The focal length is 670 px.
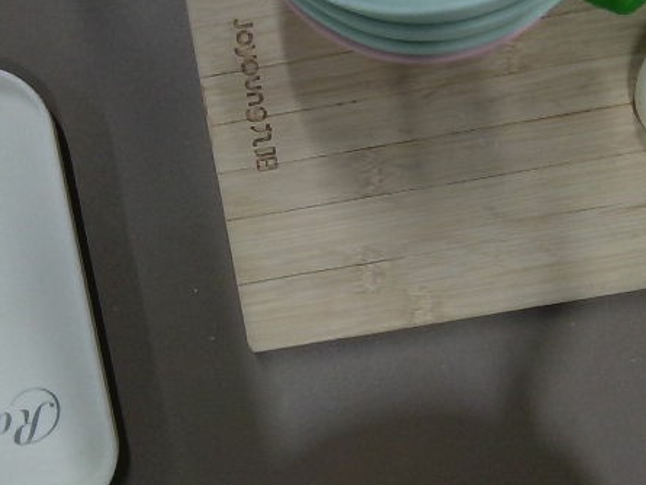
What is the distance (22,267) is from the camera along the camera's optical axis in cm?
33.4

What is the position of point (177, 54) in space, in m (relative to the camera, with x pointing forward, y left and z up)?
(0.324, 0.071, 0.091)

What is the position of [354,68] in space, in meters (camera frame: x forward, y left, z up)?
(0.307, -0.015, 0.080)

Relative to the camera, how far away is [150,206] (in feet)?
1.08

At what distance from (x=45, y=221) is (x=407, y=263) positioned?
0.18 m

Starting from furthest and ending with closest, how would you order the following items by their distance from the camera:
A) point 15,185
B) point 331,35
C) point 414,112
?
point 15,185
point 414,112
point 331,35

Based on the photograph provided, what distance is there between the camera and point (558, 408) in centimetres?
33.5

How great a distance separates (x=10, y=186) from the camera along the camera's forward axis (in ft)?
1.09

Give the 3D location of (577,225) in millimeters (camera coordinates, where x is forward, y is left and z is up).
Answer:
(312, -118, 8)

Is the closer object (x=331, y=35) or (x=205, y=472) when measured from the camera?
(x=331, y=35)

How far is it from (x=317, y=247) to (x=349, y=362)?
63 mm

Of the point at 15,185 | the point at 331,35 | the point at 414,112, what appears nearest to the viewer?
the point at 331,35

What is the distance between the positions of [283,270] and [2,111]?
0.526ft

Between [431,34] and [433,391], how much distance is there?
18.7 centimetres

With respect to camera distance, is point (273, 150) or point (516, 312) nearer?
point (273, 150)

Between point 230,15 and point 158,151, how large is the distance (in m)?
0.07

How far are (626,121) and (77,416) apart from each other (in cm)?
30.1

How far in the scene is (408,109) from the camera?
0.31 meters

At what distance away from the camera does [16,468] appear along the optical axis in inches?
13.54

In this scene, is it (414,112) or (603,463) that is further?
(603,463)

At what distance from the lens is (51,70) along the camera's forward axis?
0.33 metres

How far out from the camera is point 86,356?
33.7cm

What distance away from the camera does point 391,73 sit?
0.31 m
